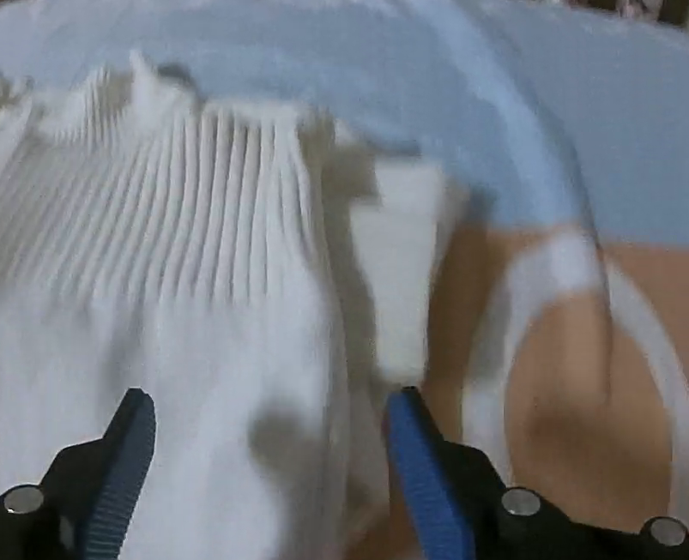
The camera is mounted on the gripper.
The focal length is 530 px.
In this picture, how far from the camera is the spot at pixel (233, 9) in metres?
In this image, the depth of the spot at pixel (233, 9) is roughly 0.327 meters.

Please tell me whether the spot at pixel (649, 479) or the spot at pixel (426, 515) is farther from the camera.
Given the spot at pixel (649, 479) and the spot at pixel (426, 515), the farther one from the lens is the spot at pixel (649, 479).

Which is the far one, the spot at pixel (268, 292) or the spot at pixel (172, 139)?
Between the spot at pixel (268, 292) and the spot at pixel (172, 139), the object deeper in the scene is the spot at pixel (172, 139).

Camera distance of the spot at pixel (662, 307) in metres?
In camera coordinates, the spot at pixel (662, 307) has a depth of 0.198 meters.

Work out how far the spot at pixel (421, 158) is from the camera's viewpoint. In metres, please.
The depth of the spot at pixel (421, 158) is 0.242 meters.

The spot at pixel (233, 9) to the spot at pixel (421, 158), how far in metres?
A straight line from the spot at pixel (233, 9) to the spot at pixel (421, 158) would be 0.190 meters long.

Straight-line distance, the spot at pixel (426, 515) to the spot at pixel (649, 479) in metres?
Straight-line distance, the spot at pixel (426, 515) to the spot at pixel (649, 479): 0.120 meters.

